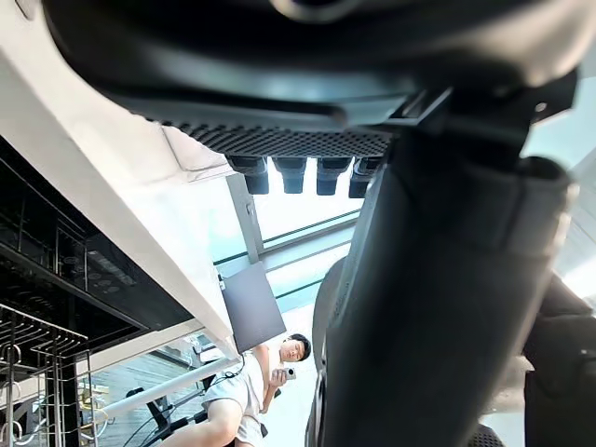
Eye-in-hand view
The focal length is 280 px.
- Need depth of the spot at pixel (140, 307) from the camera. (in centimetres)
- It's 53.9cm away.
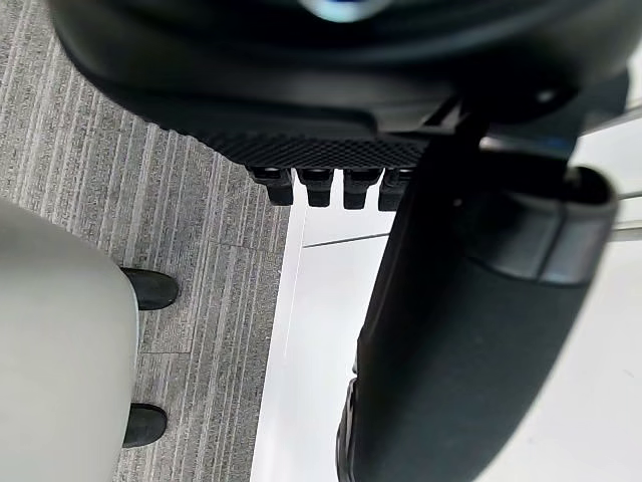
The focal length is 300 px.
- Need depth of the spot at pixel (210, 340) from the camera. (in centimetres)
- It's 57.5cm away.
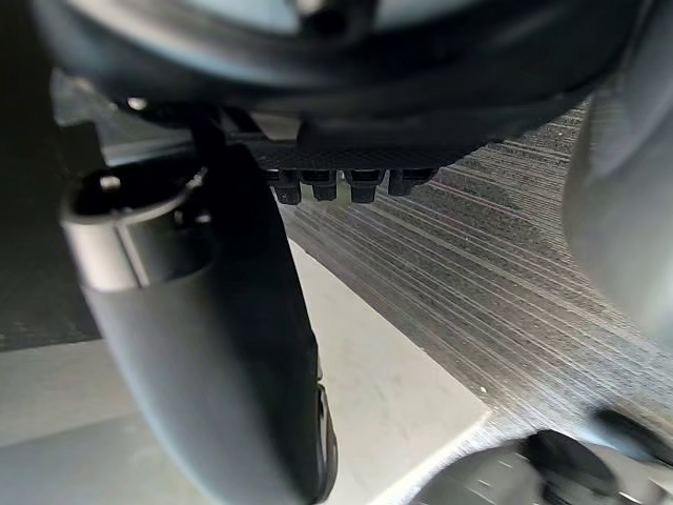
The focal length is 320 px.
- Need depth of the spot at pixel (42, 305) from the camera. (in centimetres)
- It's 13.9cm away.
